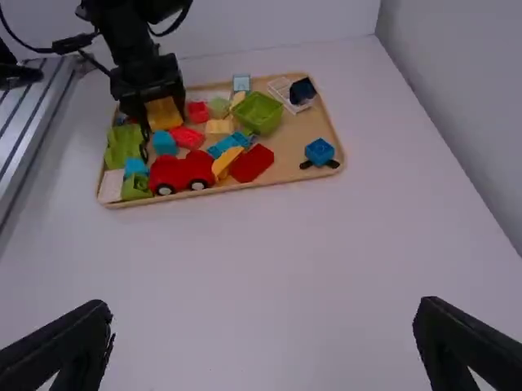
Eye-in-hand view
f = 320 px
Input: Which horizontal direction does the red wheeled car take toward the red block at (253, 163) in this image, right or left?
A) right B) left
Output: A
Input: If we want the gripper farther from the yellow block at (222, 163), do we nudge it right or left?
A) left B) right
Output: B
Input: Is advancing the gripper 20 centimeters enough to take its fingertips past the red wheeled car?
A) Yes B) No
Output: B
